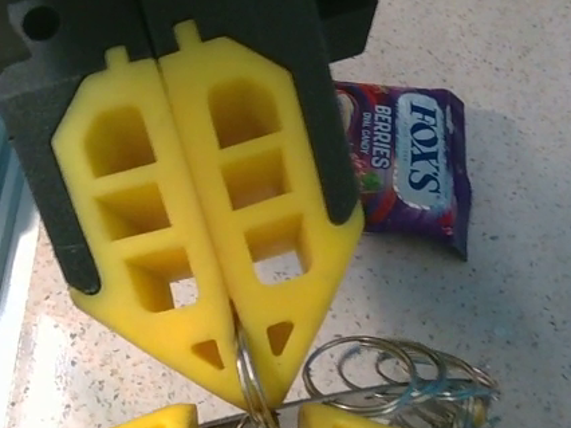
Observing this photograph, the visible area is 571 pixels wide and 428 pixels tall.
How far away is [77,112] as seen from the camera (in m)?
0.08

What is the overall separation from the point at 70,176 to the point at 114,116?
1.2 cm

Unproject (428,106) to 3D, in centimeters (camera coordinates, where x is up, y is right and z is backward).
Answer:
(7.3, 9.7, -37.2)

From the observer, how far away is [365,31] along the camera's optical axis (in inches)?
5.33

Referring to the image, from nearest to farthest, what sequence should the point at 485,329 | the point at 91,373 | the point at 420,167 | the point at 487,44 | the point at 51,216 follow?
the point at 51,216, the point at 91,373, the point at 485,329, the point at 420,167, the point at 487,44

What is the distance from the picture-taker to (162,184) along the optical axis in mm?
84

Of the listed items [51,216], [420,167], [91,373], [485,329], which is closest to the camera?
[51,216]

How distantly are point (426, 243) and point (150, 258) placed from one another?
11.01 inches

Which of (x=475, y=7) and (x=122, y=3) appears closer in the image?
(x=122, y=3)

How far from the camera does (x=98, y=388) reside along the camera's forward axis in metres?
0.28

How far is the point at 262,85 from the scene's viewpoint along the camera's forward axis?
85 mm

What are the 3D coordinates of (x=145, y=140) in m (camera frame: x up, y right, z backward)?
(0.013, -0.024, -0.089)

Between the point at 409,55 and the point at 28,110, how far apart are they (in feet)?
1.32

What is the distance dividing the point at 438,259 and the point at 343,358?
0.300 feet

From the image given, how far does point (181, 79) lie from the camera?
0.274 feet

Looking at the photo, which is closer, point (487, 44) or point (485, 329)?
point (485, 329)

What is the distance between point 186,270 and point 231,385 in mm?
21

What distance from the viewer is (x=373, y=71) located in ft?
1.41

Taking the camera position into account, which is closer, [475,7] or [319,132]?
[319,132]

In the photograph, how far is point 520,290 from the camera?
1.078ft

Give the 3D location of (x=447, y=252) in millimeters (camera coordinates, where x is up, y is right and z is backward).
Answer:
(-25, 101, -340)

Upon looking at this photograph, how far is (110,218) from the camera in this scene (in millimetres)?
87

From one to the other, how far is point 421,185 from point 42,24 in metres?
0.27
